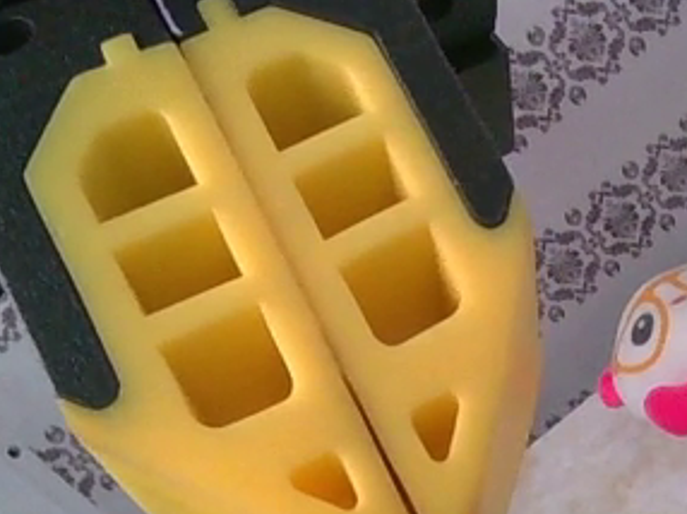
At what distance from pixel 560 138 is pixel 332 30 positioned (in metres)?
0.66

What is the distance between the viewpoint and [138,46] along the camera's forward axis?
0.11m

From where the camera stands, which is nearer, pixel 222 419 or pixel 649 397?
pixel 222 419

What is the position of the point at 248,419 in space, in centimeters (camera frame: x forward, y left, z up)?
(9.3, 0.9, -1.6)

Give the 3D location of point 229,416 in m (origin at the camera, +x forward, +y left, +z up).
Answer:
(0.101, 0.012, -0.017)

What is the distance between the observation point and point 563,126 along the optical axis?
0.73 metres

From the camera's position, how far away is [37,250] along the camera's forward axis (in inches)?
3.87

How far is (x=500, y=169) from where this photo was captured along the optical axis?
100mm

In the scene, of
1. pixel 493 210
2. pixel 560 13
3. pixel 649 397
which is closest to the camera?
pixel 493 210

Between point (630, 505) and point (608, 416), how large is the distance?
4.10 inches

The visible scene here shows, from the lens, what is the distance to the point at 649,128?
738 millimetres

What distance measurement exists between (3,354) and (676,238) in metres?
0.53

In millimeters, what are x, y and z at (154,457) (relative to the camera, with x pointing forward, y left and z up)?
(92, 18, -19)

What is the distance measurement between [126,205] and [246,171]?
0.048 ft

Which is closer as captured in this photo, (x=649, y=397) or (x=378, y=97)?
(x=378, y=97)

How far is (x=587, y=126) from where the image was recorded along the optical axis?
0.73 metres

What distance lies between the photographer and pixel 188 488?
9.3cm

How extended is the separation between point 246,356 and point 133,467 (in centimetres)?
1.5

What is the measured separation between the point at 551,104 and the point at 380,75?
0.65 m

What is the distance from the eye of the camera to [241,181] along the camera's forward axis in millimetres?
100

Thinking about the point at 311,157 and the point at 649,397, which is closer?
the point at 311,157

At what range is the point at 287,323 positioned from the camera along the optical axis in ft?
0.31

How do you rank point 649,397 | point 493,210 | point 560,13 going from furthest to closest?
point 560,13, point 649,397, point 493,210
